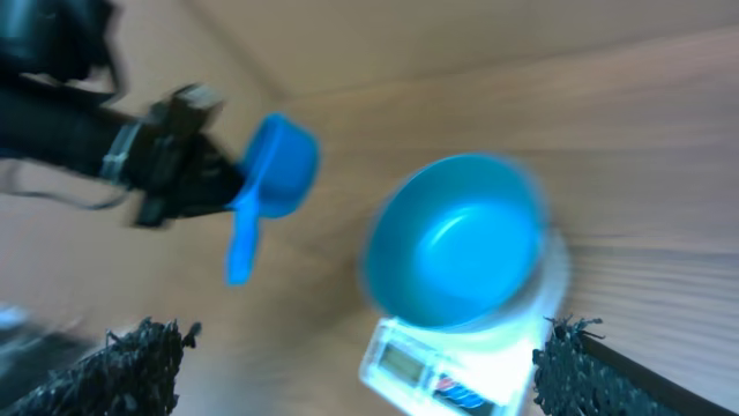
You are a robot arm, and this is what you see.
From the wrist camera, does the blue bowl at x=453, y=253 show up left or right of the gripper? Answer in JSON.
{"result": "right"}
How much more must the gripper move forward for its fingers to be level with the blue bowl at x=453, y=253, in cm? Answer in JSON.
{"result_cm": 26.2}
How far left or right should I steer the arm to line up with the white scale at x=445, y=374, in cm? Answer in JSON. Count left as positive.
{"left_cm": -7.1}
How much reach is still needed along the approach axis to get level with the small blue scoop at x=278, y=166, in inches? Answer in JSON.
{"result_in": 8.3}
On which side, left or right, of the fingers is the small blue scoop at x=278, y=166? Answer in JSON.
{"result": "left"}
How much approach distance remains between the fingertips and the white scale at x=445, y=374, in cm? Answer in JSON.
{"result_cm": 17.6}
